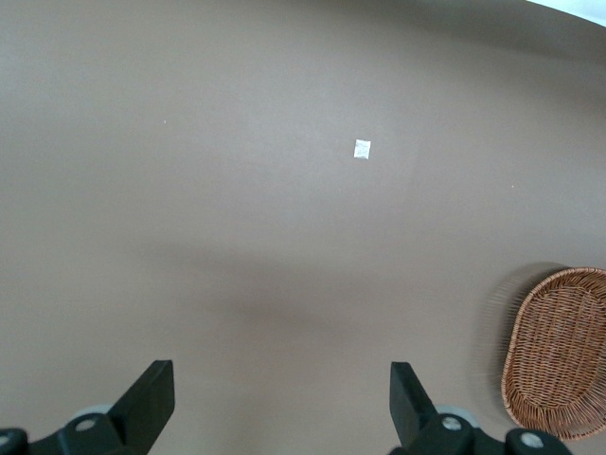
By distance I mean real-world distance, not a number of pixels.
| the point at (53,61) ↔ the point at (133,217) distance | 10.2 inches |
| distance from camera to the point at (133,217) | 23.1 inches |
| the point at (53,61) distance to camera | 21.7 inches |
